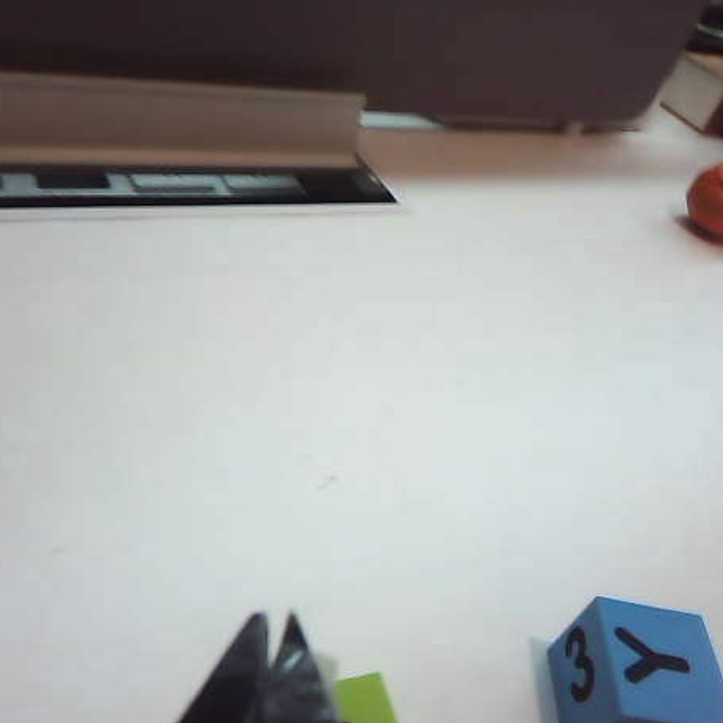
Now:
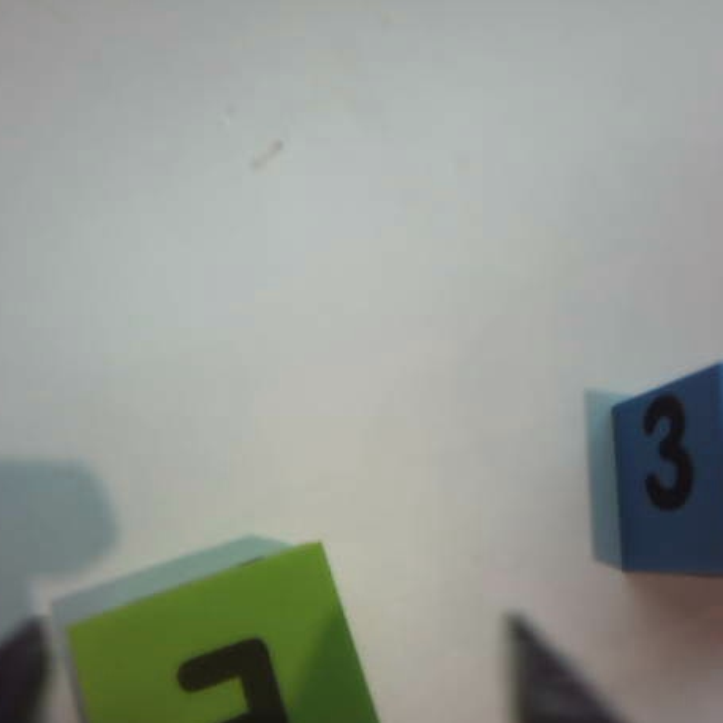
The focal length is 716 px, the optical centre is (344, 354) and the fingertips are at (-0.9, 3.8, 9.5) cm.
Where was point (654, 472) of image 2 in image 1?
[573, 680]
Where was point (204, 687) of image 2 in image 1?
out of view
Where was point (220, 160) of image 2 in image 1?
[300, 485]
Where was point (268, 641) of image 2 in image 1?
out of view
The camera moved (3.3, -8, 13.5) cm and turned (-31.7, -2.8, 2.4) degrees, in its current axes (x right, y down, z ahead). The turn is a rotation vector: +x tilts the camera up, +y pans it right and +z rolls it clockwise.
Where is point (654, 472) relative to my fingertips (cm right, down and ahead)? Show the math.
Match in image 1: (573, 680)
Lens distortion: small
With the camera's turn undone = (573, 680) rotated by (31.7, 2.8, -2.4) degrees = (597, 255)
Parallax in y = 255 - 472 = -217 px
Pixels from centre = 255 - 354 = -99 px
Depth = (focal length * move down - pixels from centre * move ahead) / parallax = (716 * (-8) - (-99) * 13.5) / (-217) = (-5728 - (-1336.5)) / (-217) = -4391.5 / (-217) = 20.2 cm
Right of the camera = (x - centre x) * depth / focal length = (654 - 344) * 20.2 / 716 = 8.7 cm
Down from the camera = (y - centre y) * depth / focal length = (472 - 354) * 20.2 / 716 = 3.3 cm
Offset = (right, down, depth) - fingertips = (8.7, 3.3, 20.2) - (-0.9, 3.8, 9.5) = (9.6, -0.5, 10.7) cm
Between the fingers? no
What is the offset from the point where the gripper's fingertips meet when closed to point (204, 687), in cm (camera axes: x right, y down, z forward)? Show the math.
Match in image 1: out of view, so can't triangulate
Estimated depth: about 13.6 cm
Right of the camera = (x - centre x) * depth / focal length = (204 - 344) * 13.6 / 716 = -2.7 cm
Down from the camera = (y - centre y) * depth / focal length = (687 - 354) * 13.6 / 716 = 6.3 cm
Offset = (right, down, depth) - fingertips = (-2.7, 6.3, 13.6) - (-0.9, 3.8, 9.5) = (-1.8, 2.5, 4.1) cm
Between the fingers? no
